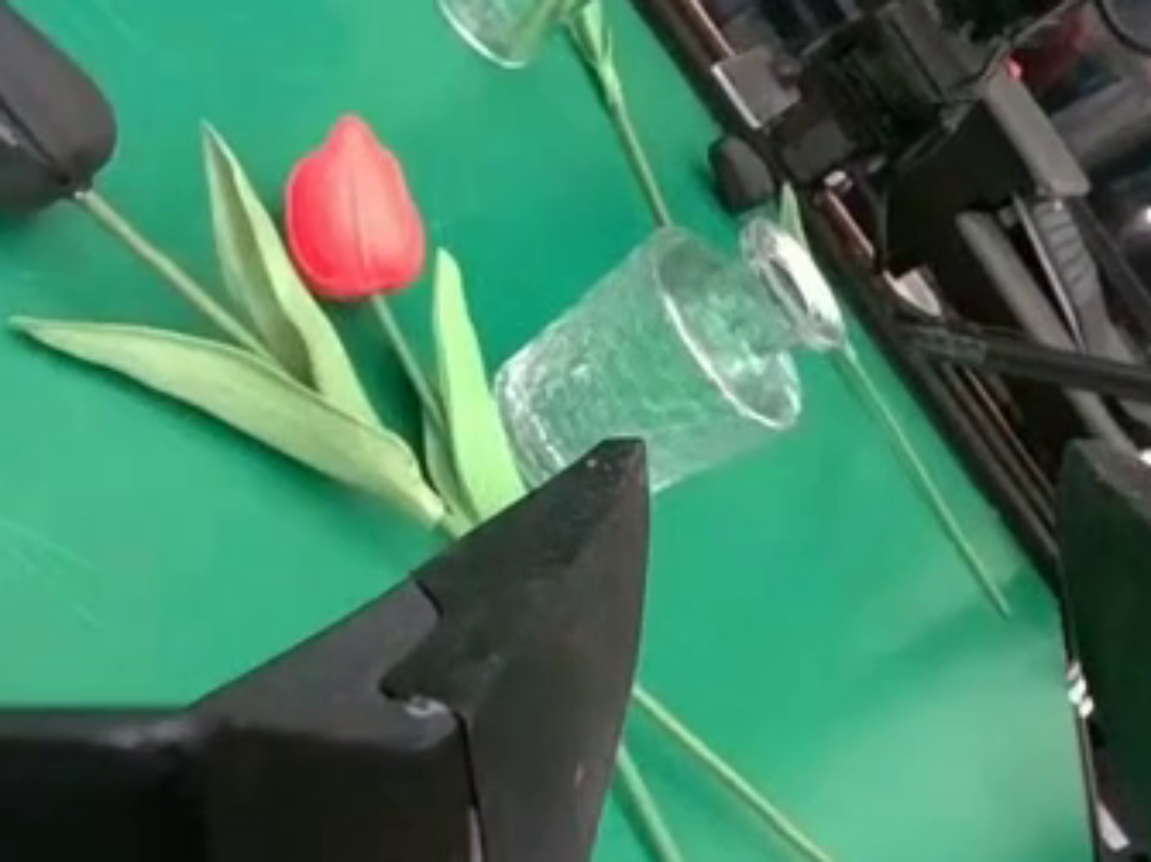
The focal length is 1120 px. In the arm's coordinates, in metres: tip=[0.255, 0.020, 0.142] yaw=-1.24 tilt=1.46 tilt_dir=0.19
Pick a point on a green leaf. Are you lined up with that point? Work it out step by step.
Green leaf: at (194, 369)
Going straight down, the gripper lands: below the image
Gap right in the image ≈ -0.023 m
Gap up in the image ≈ 0.118 m
Image right, in the arm's axes = (cos(yaw), sin(yaw)) = (cos(-1.24), sin(-1.24)) = (0.325, -0.946)
Image up, in the arm's axes = (-sin(yaw), cos(yaw)) = (0.946, 0.325)
Move = gap right · image right + gap up · image up = -0.023 · (0.325, -0.946) + 0.118 · (0.946, 0.325) = (0.104, 0.060) m
Goal = tip + move = (0.255, 0.020) + (0.104, 0.060) = (0.359, 0.080) m
Length of the move = √(0.104² + 0.060²) = 0.120 m
Lined up (within 0.02 m)? 0.120 ≥ 0.02, so no
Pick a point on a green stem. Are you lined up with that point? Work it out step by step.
Green stem: at (94, 200)
Going straight down, the gripper lands: below the image
Gap right in the image ≈ -0.062 m
Gap up in the image ≈ 0.139 m
Image right, in the arm's axes = (cos(yaw), sin(yaw)) = (cos(-1.24), sin(-1.24)) = (0.325, -0.946)
Image up, in the arm's axes = (-sin(yaw), cos(yaw)) = (0.946, 0.325)
Move = gap right · image right + gap up · image up = -0.062 · (0.325, -0.946) + 0.139 · (0.946, 0.325) = (0.111, 0.104) m
Goal = tip + move = (0.255, 0.020) + (0.111, 0.104) = (0.366, 0.124) m
Length of the move = √(0.111² + 0.104²) = 0.152 m
Lined up (within 0.02 m)? 0.152 ≥ 0.02, so no
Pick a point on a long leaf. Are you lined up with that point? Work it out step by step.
Long leaf: at (262, 276)
Going straight down, the gripper lands: below the image
Gap right in the image ≈ -0.026 m
Gap up in the image ≈ 0.143 m
Image right, in the arm's axes = (cos(yaw), sin(yaw)) = (cos(-1.24), sin(-1.24)) = (0.325, -0.946)
Image up, in the arm's axes = (-sin(yaw), cos(yaw)) = (0.946, 0.325)
Move = gap right · image right + gap up · image up = -0.026 · (0.325, -0.946) + 0.143 · (0.946, 0.325) = (0.127, 0.071) m
Goal = tip + move = (0.255, 0.020) + (0.127, 0.071) = (0.382, 0.091) m
Length of the move = √(0.127² + 0.071²) = 0.145 m
Lined up (within 0.02 m)? 0.145 ≥ 0.02, so no
